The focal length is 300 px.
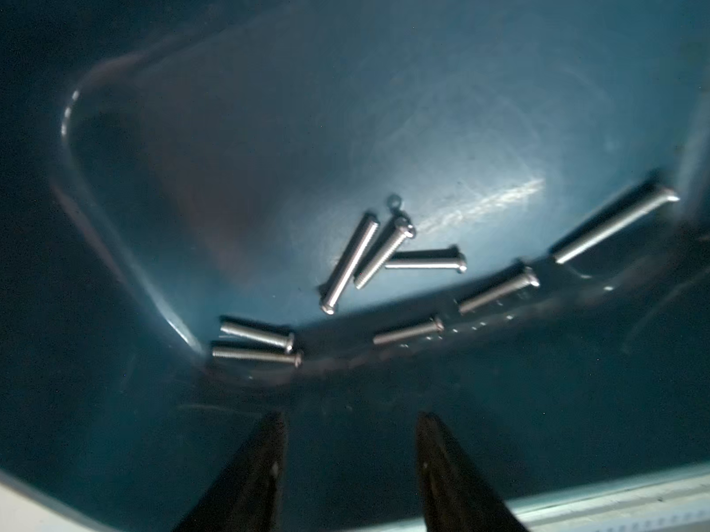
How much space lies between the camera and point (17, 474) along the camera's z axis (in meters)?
0.081

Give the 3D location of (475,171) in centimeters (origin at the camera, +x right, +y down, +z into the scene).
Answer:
(4.3, -3.2, 10.8)

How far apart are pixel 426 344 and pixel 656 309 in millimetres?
89

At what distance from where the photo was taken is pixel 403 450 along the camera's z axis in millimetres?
116

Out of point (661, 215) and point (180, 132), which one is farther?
point (661, 215)

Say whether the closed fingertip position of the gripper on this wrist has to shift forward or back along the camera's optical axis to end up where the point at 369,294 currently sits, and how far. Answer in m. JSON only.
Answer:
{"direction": "forward", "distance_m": 0.038}

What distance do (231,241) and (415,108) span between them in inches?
3.20

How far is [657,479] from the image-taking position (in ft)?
0.302

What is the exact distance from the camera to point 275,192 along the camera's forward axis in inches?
4.22

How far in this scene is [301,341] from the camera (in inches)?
5.73

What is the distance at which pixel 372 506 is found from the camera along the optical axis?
10.6cm

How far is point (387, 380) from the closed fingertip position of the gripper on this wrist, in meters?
0.045

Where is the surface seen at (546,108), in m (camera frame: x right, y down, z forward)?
(0.063, -0.048, 0.098)

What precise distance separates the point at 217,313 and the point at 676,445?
0.170m

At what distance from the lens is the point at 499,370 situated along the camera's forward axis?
0.127 metres

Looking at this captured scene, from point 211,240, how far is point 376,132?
0.074 m

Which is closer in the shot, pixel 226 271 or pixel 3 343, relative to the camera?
pixel 3 343

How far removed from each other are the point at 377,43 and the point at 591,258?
11.7cm

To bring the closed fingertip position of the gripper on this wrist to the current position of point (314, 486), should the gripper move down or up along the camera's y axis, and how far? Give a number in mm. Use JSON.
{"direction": "down", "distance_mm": 30}

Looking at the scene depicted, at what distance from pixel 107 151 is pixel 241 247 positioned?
52mm

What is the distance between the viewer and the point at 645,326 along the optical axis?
0.118m

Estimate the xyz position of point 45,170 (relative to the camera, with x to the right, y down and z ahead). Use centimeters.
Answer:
(-9.9, -2.9, 9.2)

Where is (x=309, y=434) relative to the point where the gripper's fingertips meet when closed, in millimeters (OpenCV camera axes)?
(-18, 20, 34)

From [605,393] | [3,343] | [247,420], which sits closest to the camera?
[3,343]

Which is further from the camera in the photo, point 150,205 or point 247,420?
point 247,420

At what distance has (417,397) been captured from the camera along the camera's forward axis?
0.128m

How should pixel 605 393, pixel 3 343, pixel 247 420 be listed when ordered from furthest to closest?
pixel 247 420, pixel 605 393, pixel 3 343
